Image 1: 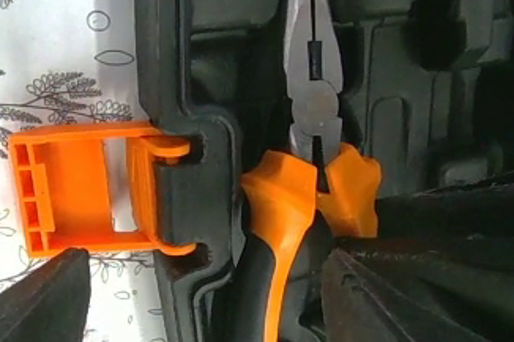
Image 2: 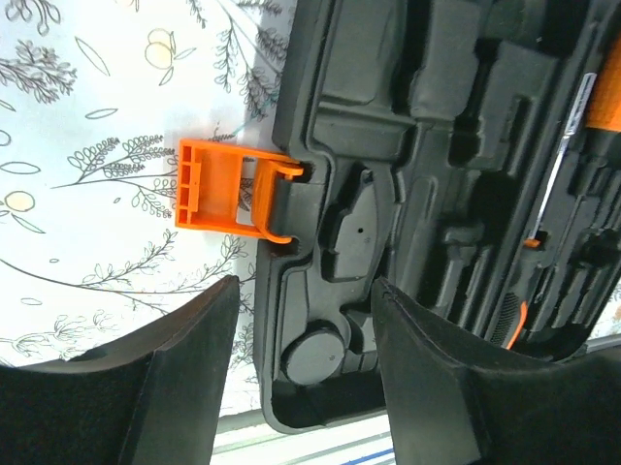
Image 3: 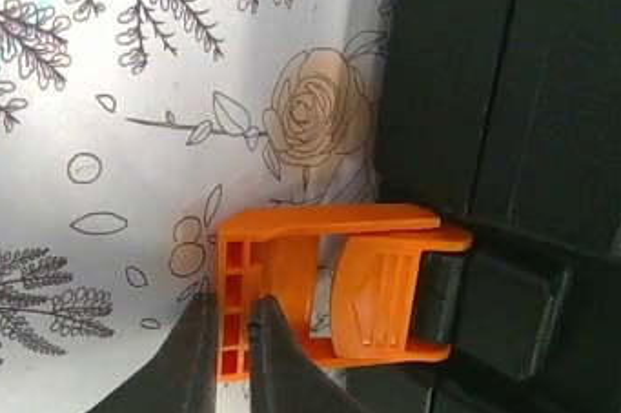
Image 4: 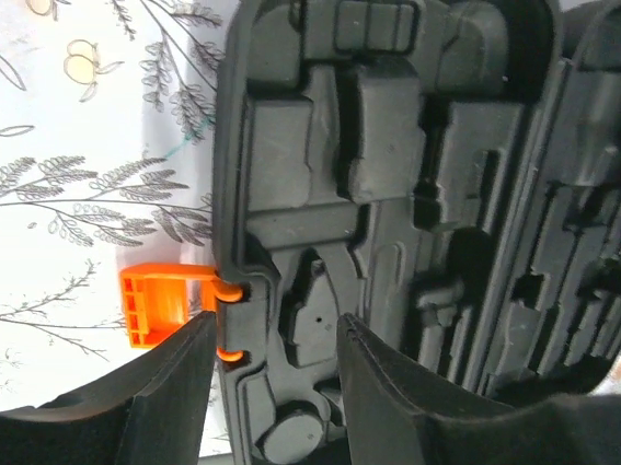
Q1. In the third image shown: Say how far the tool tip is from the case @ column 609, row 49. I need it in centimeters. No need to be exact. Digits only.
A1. 9

